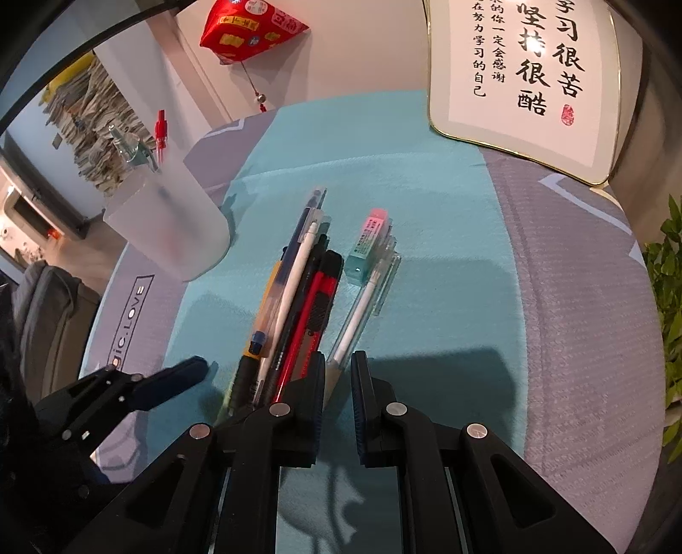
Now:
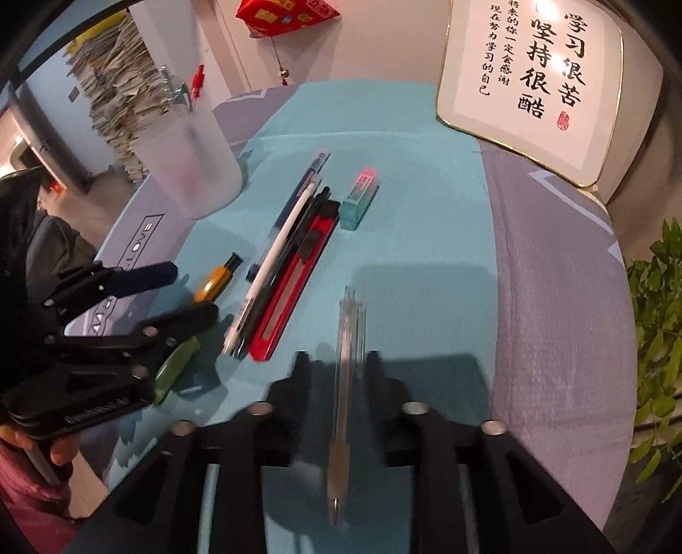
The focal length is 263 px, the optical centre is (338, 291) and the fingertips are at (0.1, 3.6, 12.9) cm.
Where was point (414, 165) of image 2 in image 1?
[418, 193]
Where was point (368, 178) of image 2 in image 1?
[378, 223]
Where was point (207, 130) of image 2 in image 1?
[178, 186]
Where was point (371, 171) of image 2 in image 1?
[381, 213]
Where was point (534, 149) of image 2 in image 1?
[541, 151]
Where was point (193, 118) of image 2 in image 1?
[160, 176]
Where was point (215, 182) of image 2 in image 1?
[199, 239]
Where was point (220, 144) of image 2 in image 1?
[197, 198]
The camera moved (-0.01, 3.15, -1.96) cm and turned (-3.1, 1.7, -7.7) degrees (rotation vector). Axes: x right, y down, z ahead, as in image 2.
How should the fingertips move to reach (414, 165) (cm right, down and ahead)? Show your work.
Same point in image 1: (418, 193)
Lens distortion: too large to triangulate
Depth by eye ≈ 20.2 cm
Right of the camera ≈ 6.6 cm
Down from the camera ≈ -10.8 cm
Offset = (right, down, depth) - fingertips = (6.6, -10.8, 20.2) - (0.1, 3.6, 12.9) = (6.5, -14.4, 7.3) cm
If I closed now, would that point be between the fingertips? no
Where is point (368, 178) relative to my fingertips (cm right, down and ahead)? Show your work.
Same point in image 1: (378, 223)
Lens distortion: too large to triangulate
Depth by eye ≈ 17.7 cm
Right of the camera ≈ 2.2 cm
Down from the camera ≈ -8.1 cm
Offset = (right, down, depth) - fingertips = (2.2, -8.1, 17.7) - (0.1, 3.6, 12.9) = (2.1, -11.7, 4.8) cm
If I closed now, would that point be between the fingertips? no
